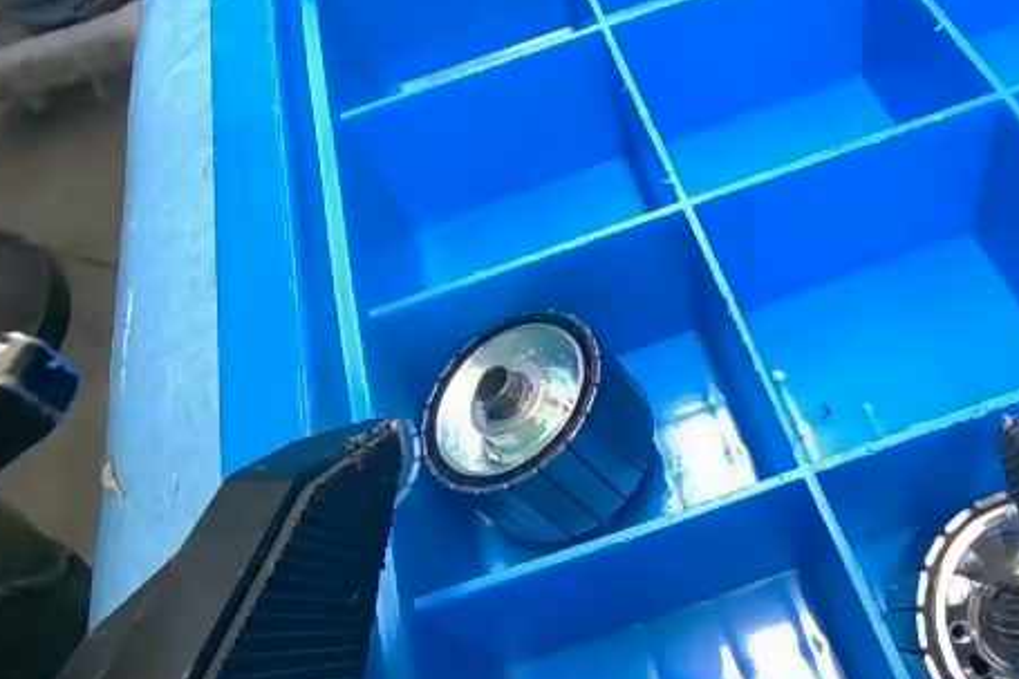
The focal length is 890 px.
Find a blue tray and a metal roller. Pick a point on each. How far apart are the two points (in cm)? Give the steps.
Blue tray: at (802, 99), depth ≈ 19.7 cm
Metal roller: at (538, 431), depth ≈ 13.7 cm
Offset in the image plane ≈ 8.8 cm
Depth offset = 19.7 − 13.7 = 6.0 cm
Straight-line distance = √(offset in the image plane² + depth offset²) = √(8.8² + 6.0²) = 10.7 cm
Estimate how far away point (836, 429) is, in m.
0.157
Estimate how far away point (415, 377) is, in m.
0.155
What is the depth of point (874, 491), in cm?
12.6
